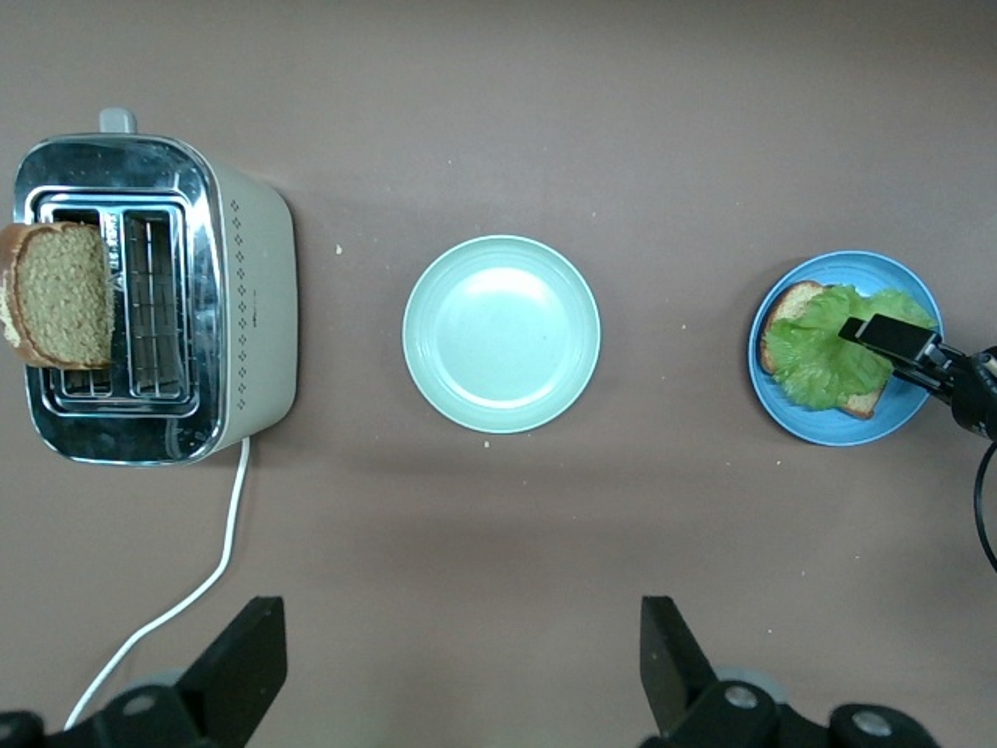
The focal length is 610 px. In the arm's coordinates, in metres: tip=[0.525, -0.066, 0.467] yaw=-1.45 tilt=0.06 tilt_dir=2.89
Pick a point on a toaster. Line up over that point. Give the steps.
Toaster: pixel (198, 237)
Spot straight below the gripper: (503, 376)
Gap right in the image ≈ -0.219 m
Gap up in the image ≈ 0.130 m
Image right, in the arm's axes = (cos(yaw), sin(yaw)) = (cos(-1.45), sin(-1.45)) = (0.121, -0.993)
Image up, in the arm's axes = (-sin(yaw), cos(yaw)) = (0.993, 0.121)
Move = gap right * image right + gap up * image up = -0.219 * (0.121, -0.993) + 0.130 * (0.993, 0.121) = (0.103, 0.233) m
Goal = tip + move = (0.525, -0.066) + (0.103, 0.233) = (0.628, 0.167) m
Distance to move = sqrt(0.103^2 + 0.233^2) = 0.255 m
Lined up before the move (within 0.02 m)? 0.255 >= 0.02, so no
